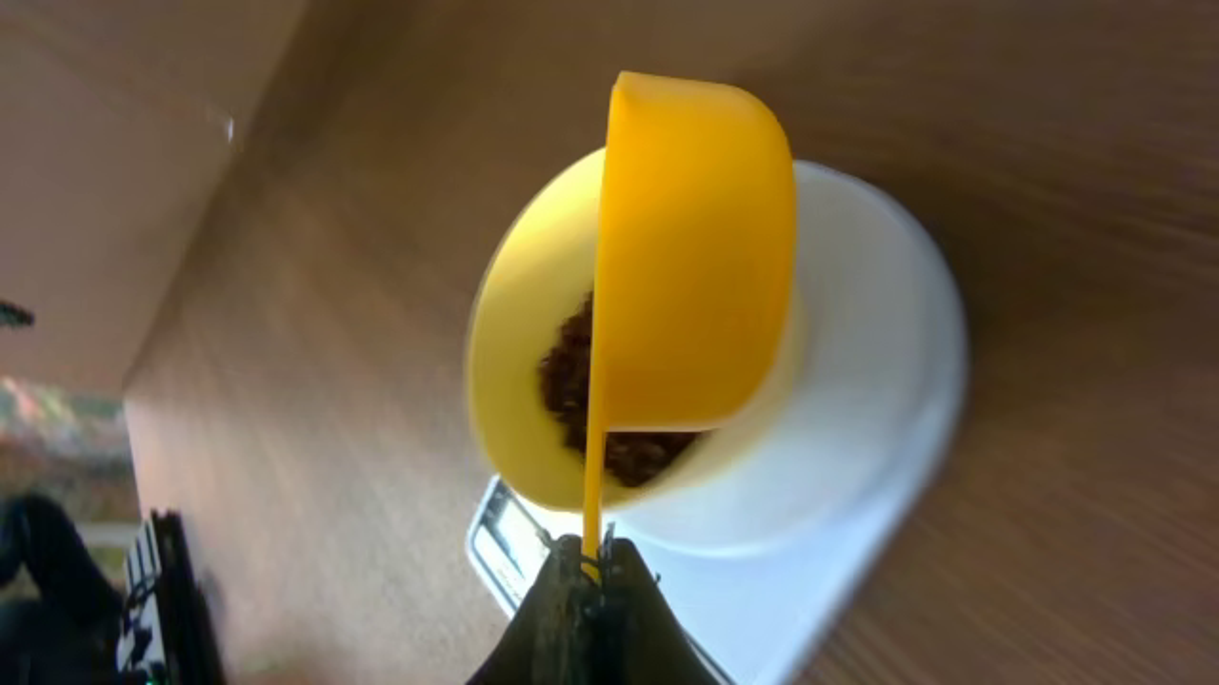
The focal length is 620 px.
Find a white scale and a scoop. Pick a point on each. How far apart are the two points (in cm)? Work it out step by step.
White scale: pixel (764, 564), depth ≈ 19.7 cm
Scoop: pixel (696, 236), depth ≈ 10.3 cm
Offset in the image plane ≈ 9.5 cm
Depth offset = 19.7 − 10.3 = 9.4 cm
Distance = √(offset in the image plane² + depth offset²) = √(9.5² + 9.4²) = 13.4 cm
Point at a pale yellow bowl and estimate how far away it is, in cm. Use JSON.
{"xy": [536, 288], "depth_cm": 23.0}
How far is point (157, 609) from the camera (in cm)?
48.6
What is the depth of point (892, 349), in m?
0.177
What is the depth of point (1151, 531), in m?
0.160
